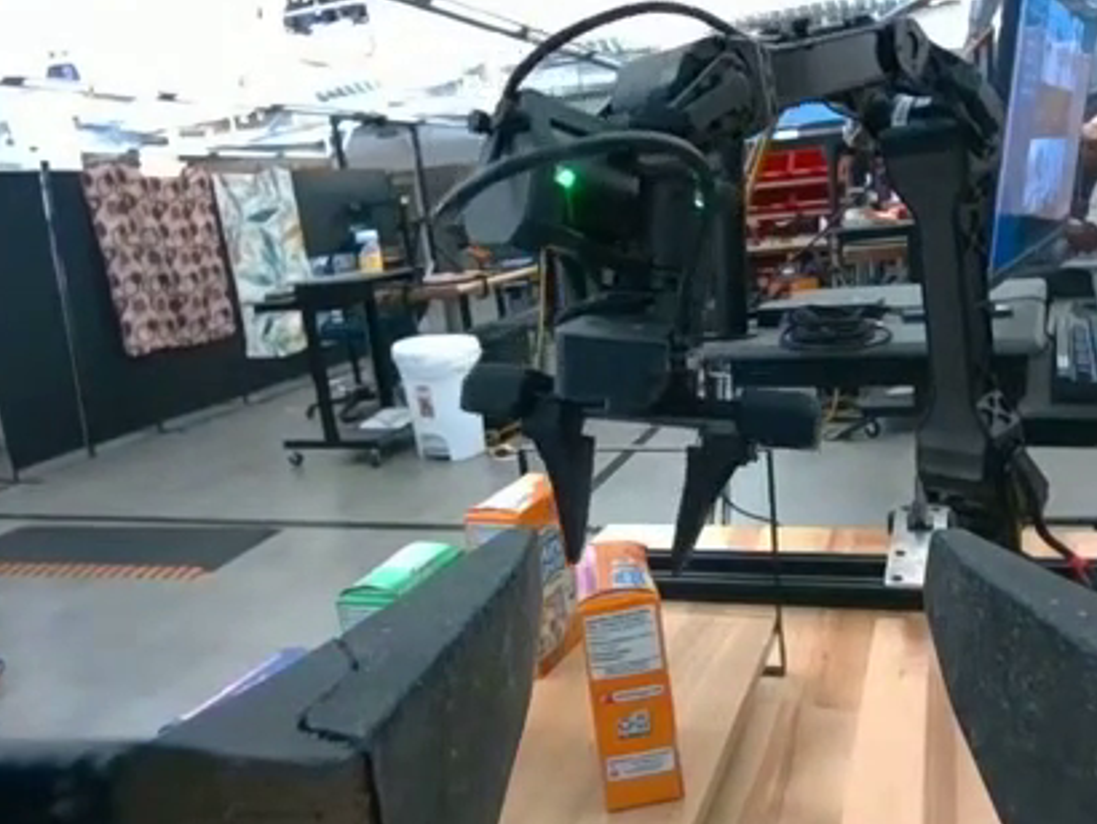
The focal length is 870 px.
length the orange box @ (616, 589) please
141 mm.

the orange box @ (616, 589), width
40 mm.

